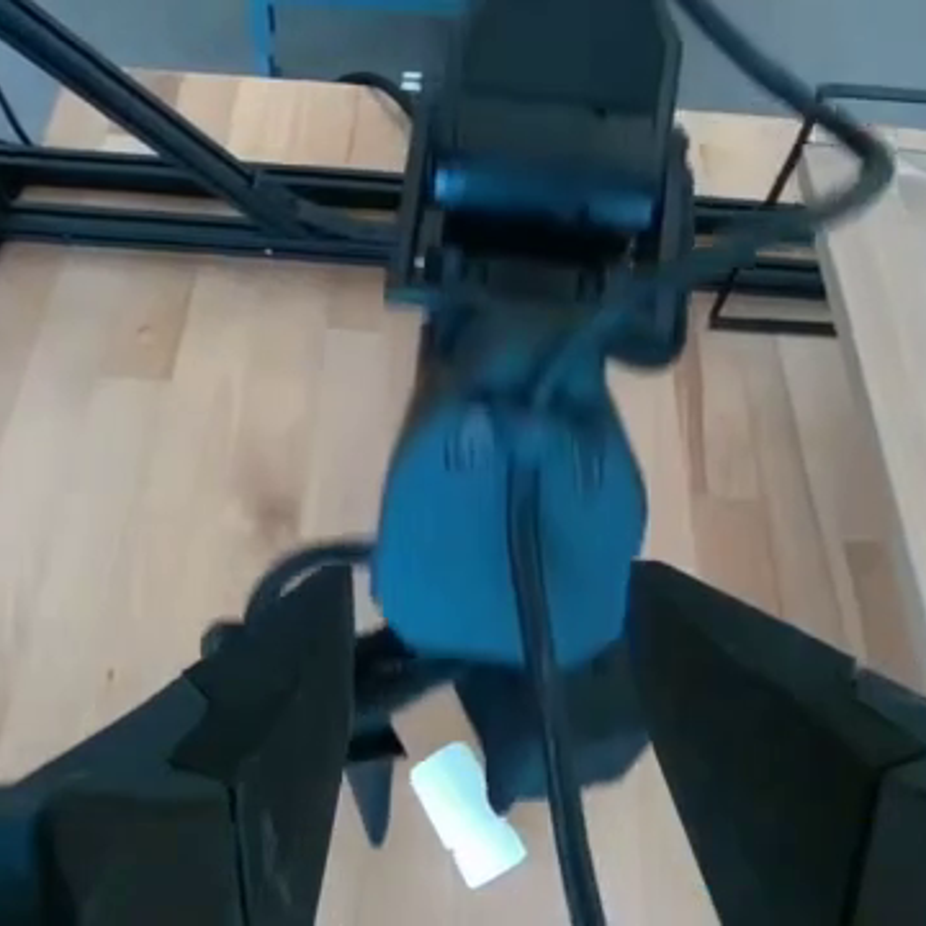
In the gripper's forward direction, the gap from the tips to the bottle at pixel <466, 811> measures 22 cm.
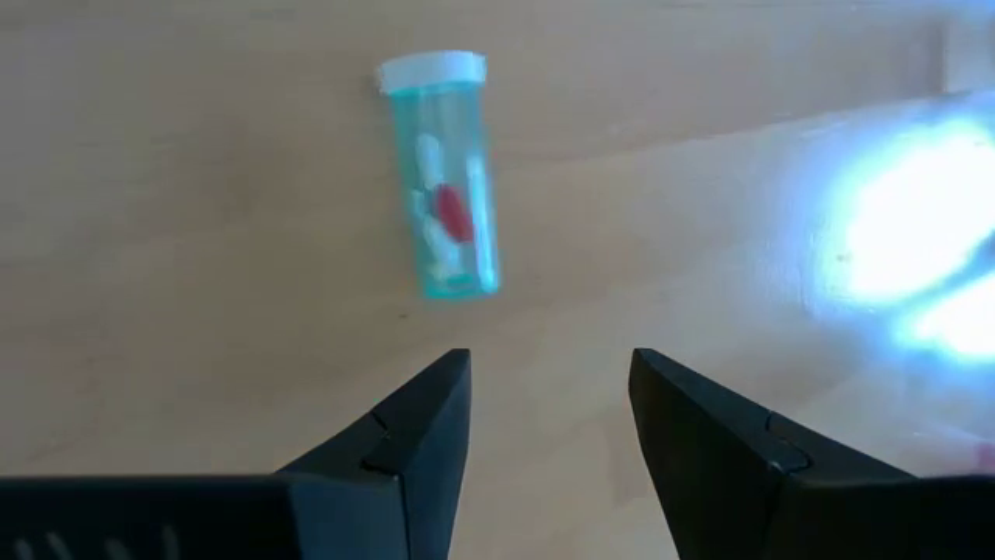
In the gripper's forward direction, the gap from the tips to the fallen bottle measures 6 cm.
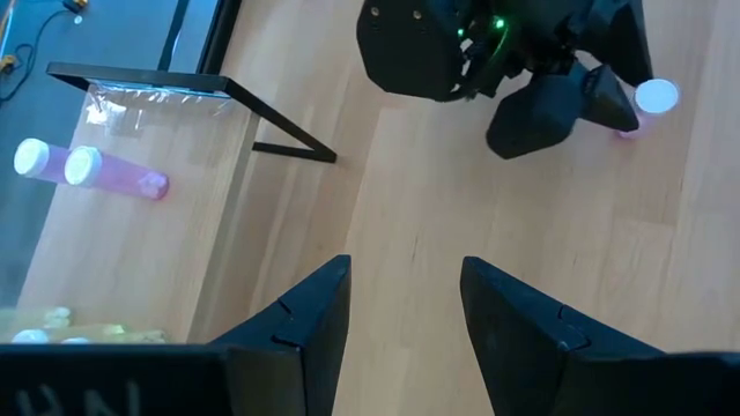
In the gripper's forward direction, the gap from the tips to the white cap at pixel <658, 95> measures 18 cm.
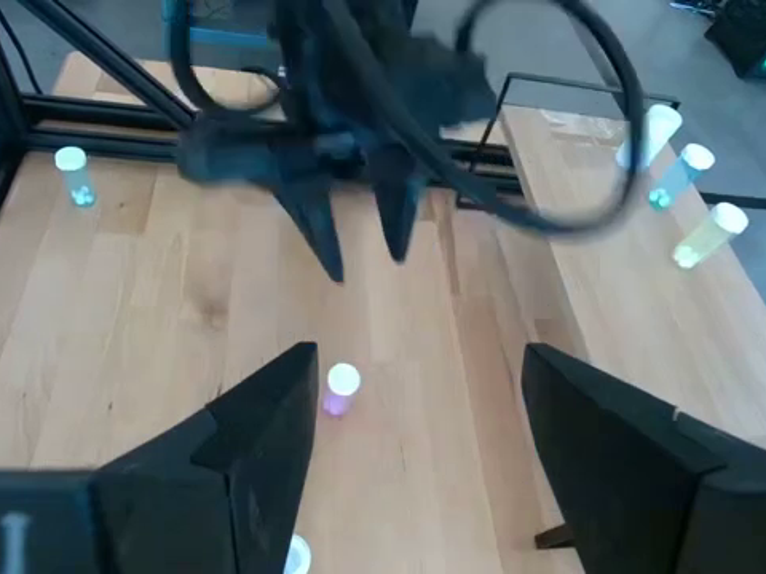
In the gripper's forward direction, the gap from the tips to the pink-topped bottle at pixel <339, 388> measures 27 cm.
